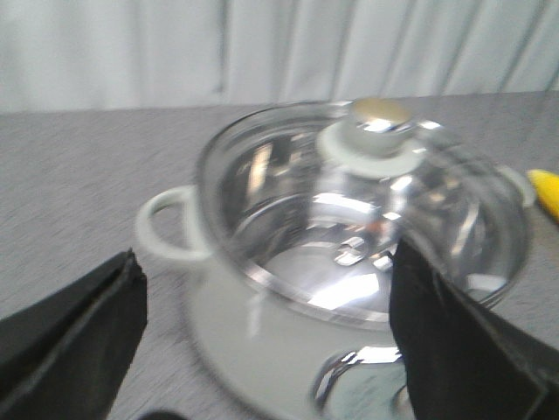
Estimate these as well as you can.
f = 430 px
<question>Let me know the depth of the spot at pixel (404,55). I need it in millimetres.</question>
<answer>about 726 mm</answer>
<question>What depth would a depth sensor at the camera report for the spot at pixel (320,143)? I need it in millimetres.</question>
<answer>about 292 mm</answer>
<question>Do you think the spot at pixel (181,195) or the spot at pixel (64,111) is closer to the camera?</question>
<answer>the spot at pixel (181,195)</answer>
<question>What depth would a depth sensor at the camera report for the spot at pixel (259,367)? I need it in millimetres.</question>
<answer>about 266 mm</answer>
